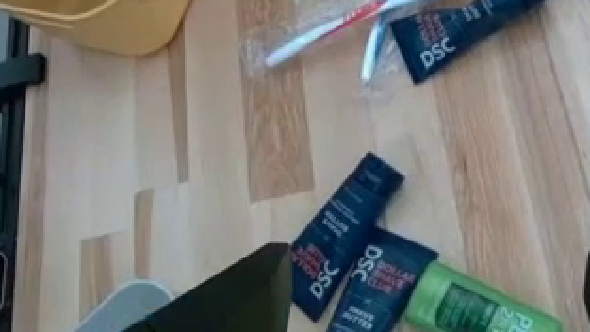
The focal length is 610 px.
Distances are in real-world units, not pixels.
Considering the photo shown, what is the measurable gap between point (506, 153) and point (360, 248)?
10.5 cm

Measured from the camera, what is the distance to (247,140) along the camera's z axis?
43.1 centimetres

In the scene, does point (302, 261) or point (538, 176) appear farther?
point (302, 261)

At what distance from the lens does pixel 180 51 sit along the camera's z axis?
18.77 inches

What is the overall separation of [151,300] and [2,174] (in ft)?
0.751

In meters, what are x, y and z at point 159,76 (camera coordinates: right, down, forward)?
(-0.099, -0.067, 0.477)

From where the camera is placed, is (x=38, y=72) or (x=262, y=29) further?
(x=38, y=72)

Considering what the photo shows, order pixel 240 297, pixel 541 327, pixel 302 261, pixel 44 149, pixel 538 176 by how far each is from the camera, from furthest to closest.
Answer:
pixel 44 149
pixel 302 261
pixel 538 176
pixel 541 327
pixel 240 297

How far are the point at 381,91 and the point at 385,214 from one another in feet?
0.274

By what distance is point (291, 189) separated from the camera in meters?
0.407

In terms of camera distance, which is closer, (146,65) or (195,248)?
(195,248)

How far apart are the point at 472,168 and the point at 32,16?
30.8 centimetres

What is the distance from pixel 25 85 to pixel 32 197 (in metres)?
0.096

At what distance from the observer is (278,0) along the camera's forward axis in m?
0.458

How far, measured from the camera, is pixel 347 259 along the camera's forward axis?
0.364m

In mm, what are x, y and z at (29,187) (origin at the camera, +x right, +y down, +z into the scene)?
(-196, 16, 489)

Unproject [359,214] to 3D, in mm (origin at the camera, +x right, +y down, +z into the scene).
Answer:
(39, 28, 360)

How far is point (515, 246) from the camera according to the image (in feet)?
1.118

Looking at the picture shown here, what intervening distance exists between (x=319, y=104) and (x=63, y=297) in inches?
8.71

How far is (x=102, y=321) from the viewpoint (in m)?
0.342

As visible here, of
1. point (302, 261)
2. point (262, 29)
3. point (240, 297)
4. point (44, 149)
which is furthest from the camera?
point (44, 149)

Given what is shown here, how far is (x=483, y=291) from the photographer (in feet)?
1.048

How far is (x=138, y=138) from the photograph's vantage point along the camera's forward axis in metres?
0.466
